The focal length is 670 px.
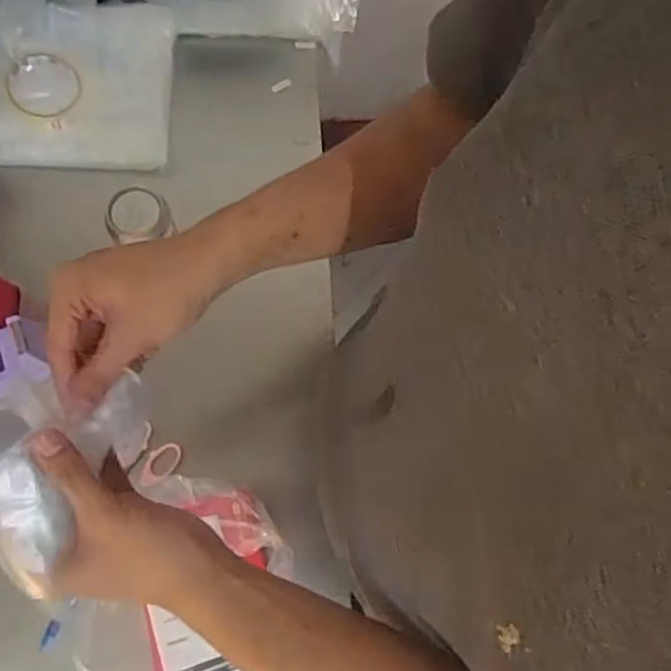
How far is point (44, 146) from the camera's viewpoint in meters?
0.723

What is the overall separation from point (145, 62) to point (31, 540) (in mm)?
592

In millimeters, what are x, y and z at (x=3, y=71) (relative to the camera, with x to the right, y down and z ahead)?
(-373, -295, 735)

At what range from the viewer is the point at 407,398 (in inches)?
21.63

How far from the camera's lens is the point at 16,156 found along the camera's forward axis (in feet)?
2.371

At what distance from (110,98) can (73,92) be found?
1.60 inches

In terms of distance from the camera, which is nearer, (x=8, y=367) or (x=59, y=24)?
(x=8, y=367)

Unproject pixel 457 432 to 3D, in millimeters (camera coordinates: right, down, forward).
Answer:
(87, 70, 485)

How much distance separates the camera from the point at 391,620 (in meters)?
0.397

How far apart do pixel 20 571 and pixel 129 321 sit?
14.6 centimetres

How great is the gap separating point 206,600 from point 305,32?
0.703 meters

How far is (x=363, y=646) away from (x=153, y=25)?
27.86 inches

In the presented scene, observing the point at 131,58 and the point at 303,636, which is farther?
the point at 131,58

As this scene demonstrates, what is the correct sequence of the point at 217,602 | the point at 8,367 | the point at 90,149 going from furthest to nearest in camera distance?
the point at 90,149, the point at 8,367, the point at 217,602

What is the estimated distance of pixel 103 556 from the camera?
35.7cm

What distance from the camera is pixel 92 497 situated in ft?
1.181

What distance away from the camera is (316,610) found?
1.220ft

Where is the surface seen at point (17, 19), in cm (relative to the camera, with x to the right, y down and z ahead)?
(-35.0, -34.7, 72.1)

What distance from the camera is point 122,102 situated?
2.500 ft

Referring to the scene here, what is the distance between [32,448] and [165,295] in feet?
0.359

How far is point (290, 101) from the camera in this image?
2.630ft

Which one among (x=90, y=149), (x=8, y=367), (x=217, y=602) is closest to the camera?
(x=217, y=602)
